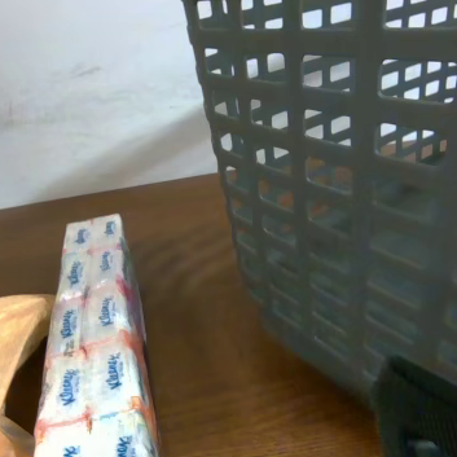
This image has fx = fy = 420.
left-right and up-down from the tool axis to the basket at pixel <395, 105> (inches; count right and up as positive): 3.0, 1.9
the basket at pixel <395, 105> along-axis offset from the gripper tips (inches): 3.0
